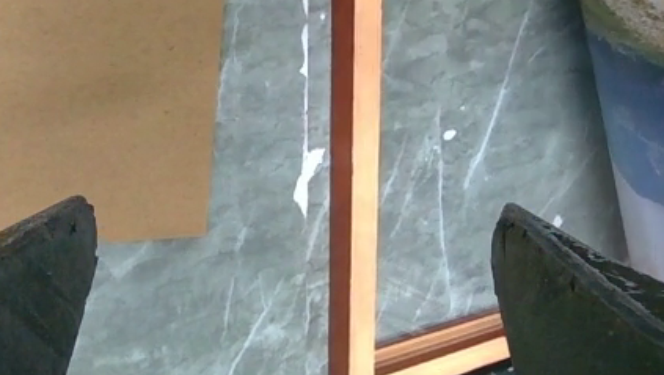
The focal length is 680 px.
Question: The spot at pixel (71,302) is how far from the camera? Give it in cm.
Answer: Roughly 13.5 cm

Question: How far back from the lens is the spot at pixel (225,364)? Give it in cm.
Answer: Roughly 31.2 cm

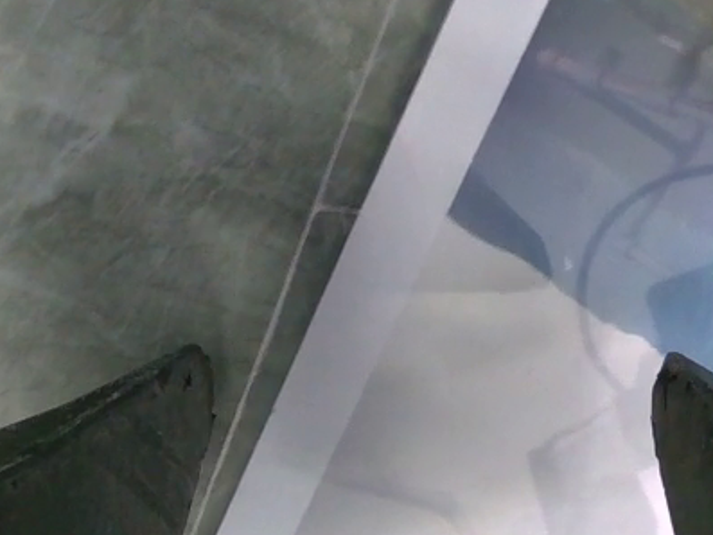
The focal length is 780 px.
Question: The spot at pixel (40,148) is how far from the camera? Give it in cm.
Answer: Roughly 13.3 cm

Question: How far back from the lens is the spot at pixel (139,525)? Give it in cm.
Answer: Roughly 12.1 cm

